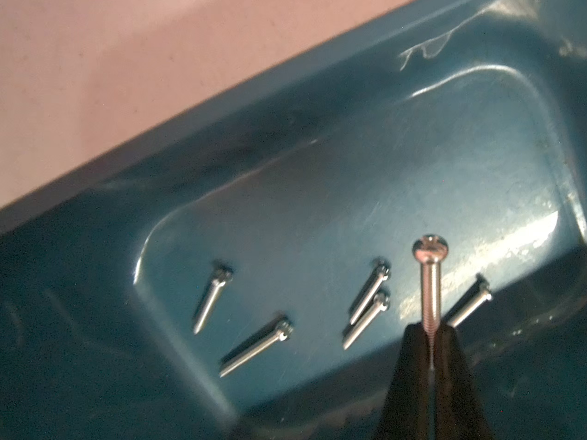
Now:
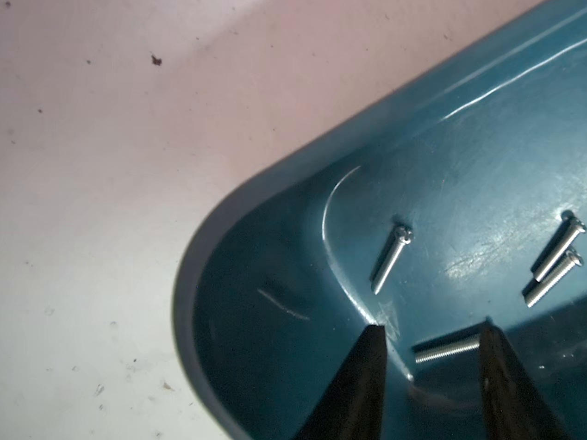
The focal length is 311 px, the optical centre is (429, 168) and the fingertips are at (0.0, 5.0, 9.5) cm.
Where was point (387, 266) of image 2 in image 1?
[206, 306]
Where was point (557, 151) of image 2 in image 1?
[363, 204]
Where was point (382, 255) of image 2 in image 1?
[203, 294]
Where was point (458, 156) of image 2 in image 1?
[273, 204]
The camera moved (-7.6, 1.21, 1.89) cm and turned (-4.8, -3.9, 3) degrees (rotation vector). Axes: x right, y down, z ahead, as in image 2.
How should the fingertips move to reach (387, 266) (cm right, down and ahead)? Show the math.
Match in image 1: (206, 306)
Lens distortion: small
Without the rotation = (206, 306) rotated by (4.8, 3.9, -3) degrees = (249, 281)
Parallax in x = 249 − 387 = -138 px
Pixels from centre = 249 − 429 = -180 px
Depth = (focal length × move right − pixels from centre × move ahead) / parallax = (311 × (-7.6) − (-180) × 1.89) / (-138) = (-2363.6 − (-340.2)) / (-138) = -2023.4 / (-138) = 14.7 cm
Right of the camera ≈ -2.0 cm
Down from the camera ≈ 4.3 cm
Offset = (right, down, depth) − fingertips = (-2.0, 4.3, 14.7) − (0.0, 5.0, 9.5) = (-2.0, -0.7, 5.2) cm
Between the fingers? no
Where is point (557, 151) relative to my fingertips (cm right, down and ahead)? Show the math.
Match in image 1: (363, 204)
Lens distortion: small
Without the rotation = (363, 204) rotated by (4.8, 3.9, -3) degrees = (386, 180)
Parallax in x = 386 − 557 = -171 px
Pixels from centre = 386 − 429 = -43 px
Depth = (focal length × move right − pixels from centre × move ahead) / parallax = (311 × (-7.6) − (-43) × 1.89) / (-171) = (-2363.6 − (-81.27)) / (-171) = -2282.33 / (-171) = 13.3 cm
Right of the camera = (x − centre x) × depth / focal length = (557 − 429) × 13.3 / 311 = 5.5 cm
Down from the camera = (y − centre y) × depth / focal length = (151 − 168) × 13.3 / 311 = -0.7 cm
Offset = (right, down, depth) − fingertips = (5.5, -0.7, 13.3) − (0.0, 5.0, 9.5) = (5.5, -5.7, 3.8) cm
Between the fingers? no
